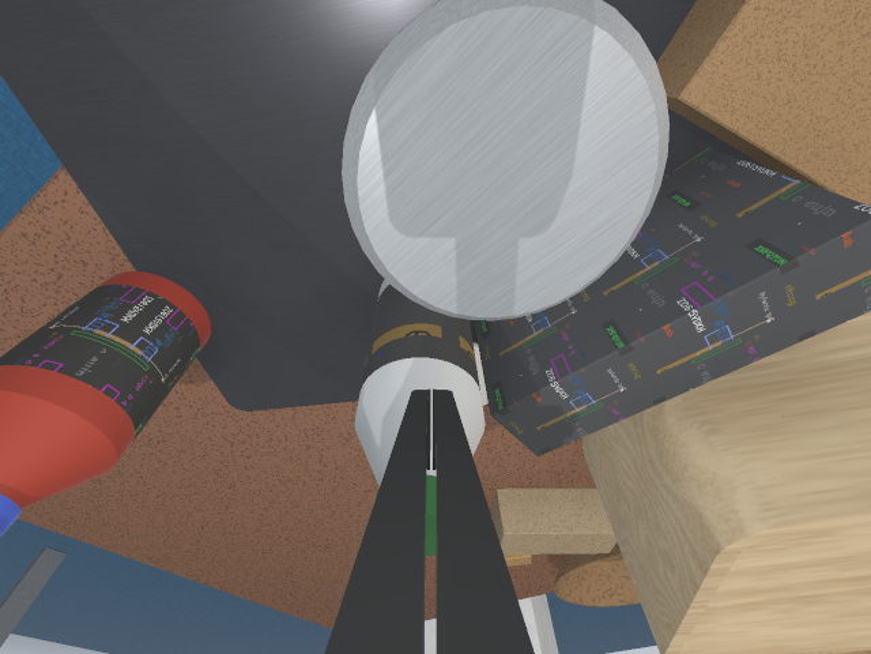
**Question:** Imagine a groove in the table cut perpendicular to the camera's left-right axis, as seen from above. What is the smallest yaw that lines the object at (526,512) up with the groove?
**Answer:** 87°

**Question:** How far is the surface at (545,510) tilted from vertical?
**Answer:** 0°

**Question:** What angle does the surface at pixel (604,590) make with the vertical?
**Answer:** 41°

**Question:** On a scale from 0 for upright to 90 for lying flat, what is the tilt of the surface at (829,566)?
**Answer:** 0°

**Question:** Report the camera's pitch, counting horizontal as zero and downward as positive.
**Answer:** 53°

